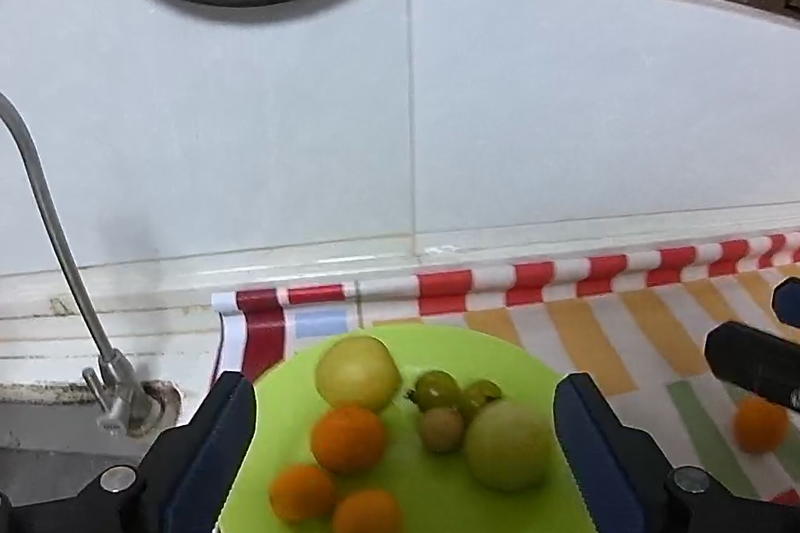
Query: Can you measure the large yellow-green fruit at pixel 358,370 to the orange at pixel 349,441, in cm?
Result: 4.4 cm.
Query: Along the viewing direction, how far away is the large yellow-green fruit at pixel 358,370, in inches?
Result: 11.0 in.
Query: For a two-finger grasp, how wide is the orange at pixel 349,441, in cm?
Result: 4.1 cm.
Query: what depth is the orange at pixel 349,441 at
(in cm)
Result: 25.1 cm.
